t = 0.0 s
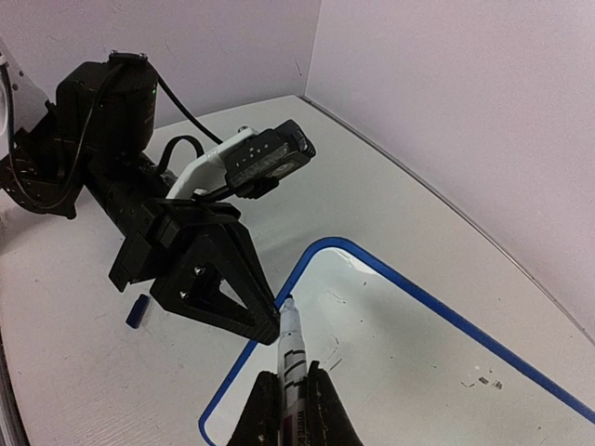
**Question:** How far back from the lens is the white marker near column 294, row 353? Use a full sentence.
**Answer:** The camera sees the white marker near column 294, row 353 at a depth of 10.2 cm.

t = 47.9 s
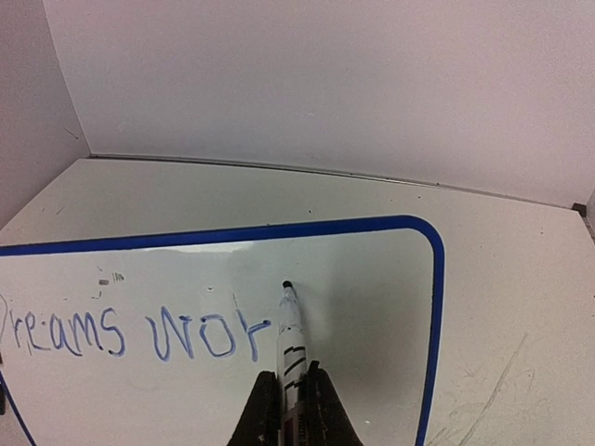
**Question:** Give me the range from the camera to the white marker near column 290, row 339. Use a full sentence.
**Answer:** The range from the camera to the white marker near column 290, row 339 is 10.8 cm.

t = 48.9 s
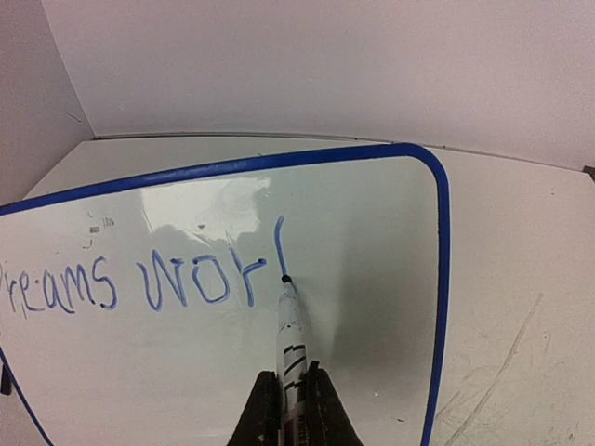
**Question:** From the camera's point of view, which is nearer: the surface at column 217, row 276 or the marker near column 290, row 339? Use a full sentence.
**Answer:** For the surface at column 217, row 276 versus the marker near column 290, row 339, closer to the camera is the marker near column 290, row 339.

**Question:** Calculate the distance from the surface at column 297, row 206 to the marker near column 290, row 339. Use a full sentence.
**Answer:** A straight line from the surface at column 297, row 206 to the marker near column 290, row 339 would be 5.3 cm long.

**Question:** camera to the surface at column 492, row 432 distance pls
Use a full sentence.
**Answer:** The surface at column 492, row 432 is at a depth of 18.5 cm.

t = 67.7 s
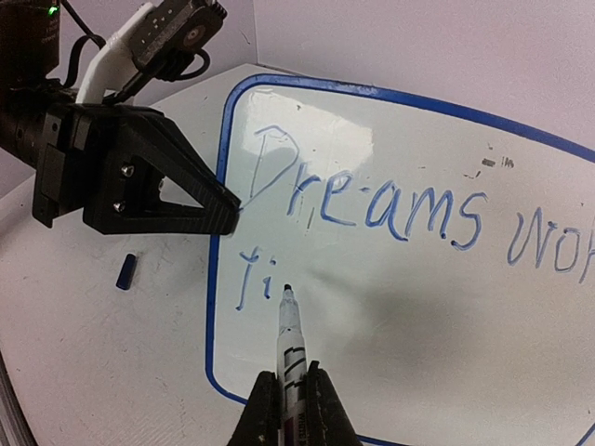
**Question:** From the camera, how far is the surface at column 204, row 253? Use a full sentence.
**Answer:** The picture puts the surface at column 204, row 253 at a depth of 33.2 cm.

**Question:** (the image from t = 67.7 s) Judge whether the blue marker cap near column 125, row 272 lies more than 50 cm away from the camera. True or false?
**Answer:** False

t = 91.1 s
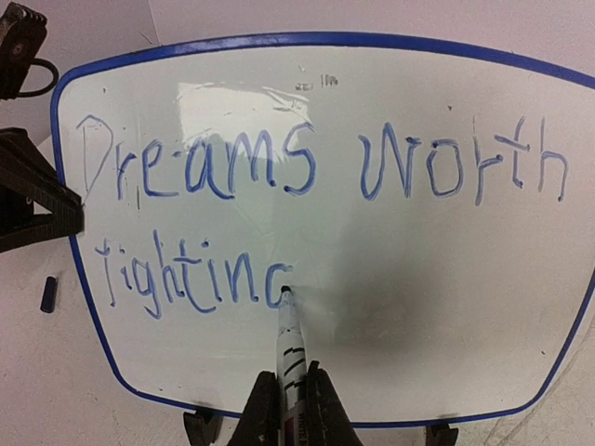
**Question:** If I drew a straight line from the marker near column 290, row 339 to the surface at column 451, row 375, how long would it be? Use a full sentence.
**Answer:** The real-world distance between the marker near column 290, row 339 and the surface at column 451, row 375 is approximately 10.8 cm.

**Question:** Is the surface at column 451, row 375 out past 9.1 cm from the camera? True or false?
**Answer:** True

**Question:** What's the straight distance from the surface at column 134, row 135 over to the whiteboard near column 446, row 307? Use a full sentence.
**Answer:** The real-world distance between the surface at column 134, row 135 and the whiteboard near column 446, row 307 is approximately 16.3 cm.

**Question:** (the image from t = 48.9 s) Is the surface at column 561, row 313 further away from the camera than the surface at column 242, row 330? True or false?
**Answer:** True

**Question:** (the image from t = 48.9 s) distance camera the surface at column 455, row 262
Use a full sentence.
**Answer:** The camera sees the surface at column 455, row 262 at a depth of 31.2 cm.

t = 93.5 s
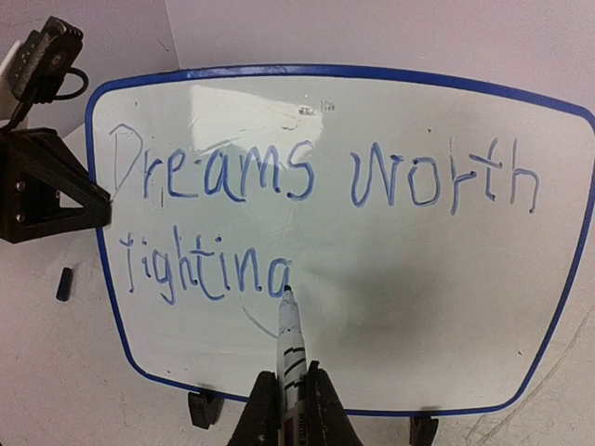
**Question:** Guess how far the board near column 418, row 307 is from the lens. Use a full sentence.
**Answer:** The camera depth at the board near column 418, row 307 is 15.8 cm.

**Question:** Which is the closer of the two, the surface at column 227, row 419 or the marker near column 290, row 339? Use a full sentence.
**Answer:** Weighing the surface at column 227, row 419 against the marker near column 290, row 339 for camera distance, the nearer is the marker near column 290, row 339.

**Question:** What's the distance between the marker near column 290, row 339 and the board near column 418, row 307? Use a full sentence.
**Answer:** From the marker near column 290, row 339 to the board near column 418, row 307 it is 8.7 cm.

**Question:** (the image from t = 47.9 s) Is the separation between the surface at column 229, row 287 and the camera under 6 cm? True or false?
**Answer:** False

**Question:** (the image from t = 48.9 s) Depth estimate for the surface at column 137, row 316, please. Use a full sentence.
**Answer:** The surface at column 137, row 316 is at a depth of 14.3 cm.

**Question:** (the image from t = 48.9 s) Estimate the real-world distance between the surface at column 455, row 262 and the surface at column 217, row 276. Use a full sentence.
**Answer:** The Euclidean distance from the surface at column 455, row 262 to the surface at column 217, row 276 measures 27.3 cm.

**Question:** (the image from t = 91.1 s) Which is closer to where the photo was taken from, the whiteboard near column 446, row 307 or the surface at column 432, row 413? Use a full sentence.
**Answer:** Between the whiteboard near column 446, row 307 and the surface at column 432, row 413, the one more in the foreground is the whiteboard near column 446, row 307.

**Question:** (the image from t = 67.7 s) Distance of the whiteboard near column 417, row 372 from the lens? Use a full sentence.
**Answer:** The distance from the camera to the whiteboard near column 417, row 372 is 15.6 cm.

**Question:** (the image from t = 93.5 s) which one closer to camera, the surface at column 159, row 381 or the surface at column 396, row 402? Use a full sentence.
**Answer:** Of the surface at column 159, row 381 and the surface at column 396, row 402, nearest the camera position is the surface at column 396, row 402.

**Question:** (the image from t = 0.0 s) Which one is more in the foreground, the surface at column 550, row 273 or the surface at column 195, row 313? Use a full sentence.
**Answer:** Of the surface at column 550, row 273 and the surface at column 195, row 313, the one in front from the camera's view is the surface at column 195, row 313.

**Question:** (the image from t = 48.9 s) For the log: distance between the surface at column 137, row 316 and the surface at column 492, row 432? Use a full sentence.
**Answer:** Measured in 3D, the distance from the surface at column 137, row 316 to the surface at column 492, row 432 is 27.3 cm.

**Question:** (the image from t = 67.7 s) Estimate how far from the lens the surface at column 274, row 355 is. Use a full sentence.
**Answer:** From the lens, the surface at column 274, row 355 is about 18.4 cm away.

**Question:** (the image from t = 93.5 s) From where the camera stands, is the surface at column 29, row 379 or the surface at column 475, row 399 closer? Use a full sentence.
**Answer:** Measured from the camera, the closer of the surface at column 29, row 379 and the surface at column 475, row 399 is the surface at column 475, row 399.

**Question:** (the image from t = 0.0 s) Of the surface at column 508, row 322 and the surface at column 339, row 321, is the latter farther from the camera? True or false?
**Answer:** False

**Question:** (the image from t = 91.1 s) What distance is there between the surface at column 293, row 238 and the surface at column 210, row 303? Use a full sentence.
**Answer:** The surface at column 293, row 238 and the surface at column 210, row 303 sit about 5.4 cm from each other.

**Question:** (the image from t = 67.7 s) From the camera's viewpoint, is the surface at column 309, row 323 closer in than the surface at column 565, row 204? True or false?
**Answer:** False

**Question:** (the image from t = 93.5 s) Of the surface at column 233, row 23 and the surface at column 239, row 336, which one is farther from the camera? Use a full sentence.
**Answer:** Comparing the surface at column 233, row 23 and the surface at column 239, row 336, the more distant object is the surface at column 233, row 23.

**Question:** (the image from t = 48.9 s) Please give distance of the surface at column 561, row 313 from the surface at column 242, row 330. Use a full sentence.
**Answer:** Measured point to point, the surface at column 561, row 313 and the surface at column 242, row 330 are 32.1 cm apart.

